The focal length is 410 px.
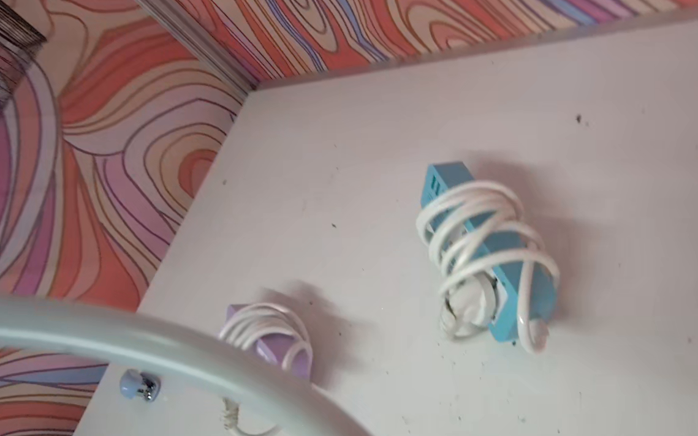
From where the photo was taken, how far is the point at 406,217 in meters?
0.444

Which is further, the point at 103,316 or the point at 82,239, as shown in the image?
the point at 82,239

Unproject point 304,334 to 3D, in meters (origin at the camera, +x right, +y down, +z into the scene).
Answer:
(-0.043, 0.114, 0.429)

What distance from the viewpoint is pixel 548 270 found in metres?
0.270

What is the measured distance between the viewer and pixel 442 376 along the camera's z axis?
331 millimetres

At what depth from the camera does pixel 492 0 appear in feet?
1.593

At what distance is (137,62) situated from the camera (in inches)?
30.96

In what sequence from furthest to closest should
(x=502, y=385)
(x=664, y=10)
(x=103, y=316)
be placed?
1. (x=664, y=10)
2. (x=502, y=385)
3. (x=103, y=316)

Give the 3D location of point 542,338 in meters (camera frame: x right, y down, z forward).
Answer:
(0.132, 0.077, 0.255)

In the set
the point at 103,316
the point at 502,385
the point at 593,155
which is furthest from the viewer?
the point at 593,155

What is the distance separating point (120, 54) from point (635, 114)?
0.760 meters

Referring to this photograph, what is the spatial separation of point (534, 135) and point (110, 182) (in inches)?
26.67

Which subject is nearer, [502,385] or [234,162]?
[502,385]

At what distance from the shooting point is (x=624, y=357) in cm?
24.7

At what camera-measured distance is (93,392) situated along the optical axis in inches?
29.77

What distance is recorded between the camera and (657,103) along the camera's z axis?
12.77 inches

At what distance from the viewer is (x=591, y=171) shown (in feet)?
1.089

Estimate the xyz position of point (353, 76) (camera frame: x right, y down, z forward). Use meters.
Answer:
(0.014, -0.193, 0.649)

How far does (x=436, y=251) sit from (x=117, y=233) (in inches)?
25.16

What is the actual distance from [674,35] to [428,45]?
306 mm

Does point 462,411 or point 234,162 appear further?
point 234,162

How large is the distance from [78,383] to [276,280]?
44.6 cm

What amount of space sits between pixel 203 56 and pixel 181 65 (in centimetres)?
4.0
